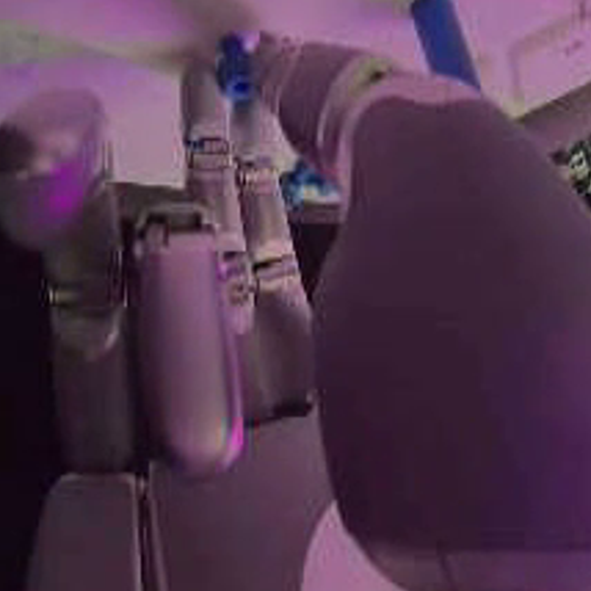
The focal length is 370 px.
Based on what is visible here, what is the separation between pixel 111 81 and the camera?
5.06 inches

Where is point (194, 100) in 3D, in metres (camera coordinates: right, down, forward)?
(-0.035, -0.050, 0.114)

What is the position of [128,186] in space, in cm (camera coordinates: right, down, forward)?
(-11.0, -5.3, 22.7)

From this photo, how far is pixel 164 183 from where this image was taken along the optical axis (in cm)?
23.3

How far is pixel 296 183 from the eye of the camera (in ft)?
0.89

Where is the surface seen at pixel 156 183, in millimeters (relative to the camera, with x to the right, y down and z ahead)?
(-92, -55, 230)

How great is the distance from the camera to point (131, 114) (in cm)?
15.4

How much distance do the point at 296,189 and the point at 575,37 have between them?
0.690 feet

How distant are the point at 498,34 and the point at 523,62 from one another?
44 millimetres

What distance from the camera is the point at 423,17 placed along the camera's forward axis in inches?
4.28

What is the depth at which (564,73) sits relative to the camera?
0.706 ft

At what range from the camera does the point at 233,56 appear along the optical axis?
10.7 cm

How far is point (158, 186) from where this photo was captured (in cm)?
23.7

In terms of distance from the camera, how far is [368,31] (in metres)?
0.13
